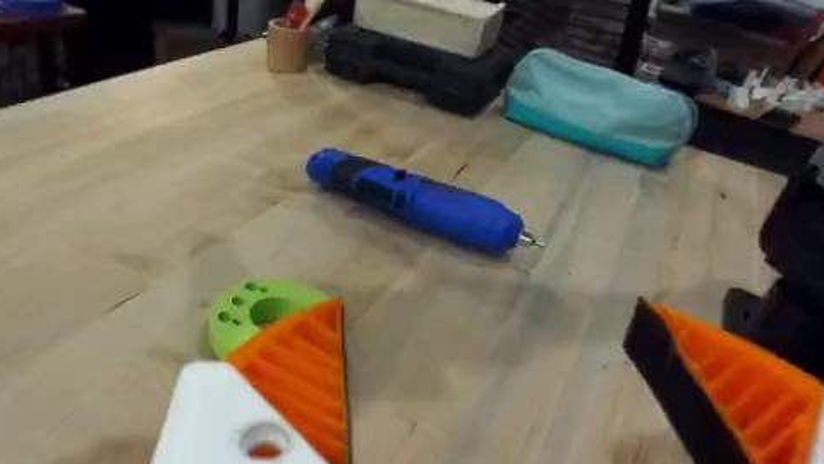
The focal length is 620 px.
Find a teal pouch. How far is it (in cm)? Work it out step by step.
Location: (598, 100)
Edges: (509, 78), (688, 138)
Span in pixels = sqrt((688 - 509)**2 + (138 - 78)**2) = 189 px
True span ~ 22.7 cm
Distance = focal length * true span / span in pixels = 620 * 22.7 / 189 = 74.5 cm
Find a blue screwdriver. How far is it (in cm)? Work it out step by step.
Location: (419, 200)
Edges: (410, 227), (429, 179)
Span in pixels = sqrt((429 - 410)**2 + (227 - 179)**2) = 52 px
True span ~ 4.5 cm
Distance = focal length * true span / span in pixels = 620 * 4.5 / 52 = 53.7 cm
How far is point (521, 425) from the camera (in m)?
0.385
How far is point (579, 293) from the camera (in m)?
0.516
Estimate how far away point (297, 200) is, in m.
0.575
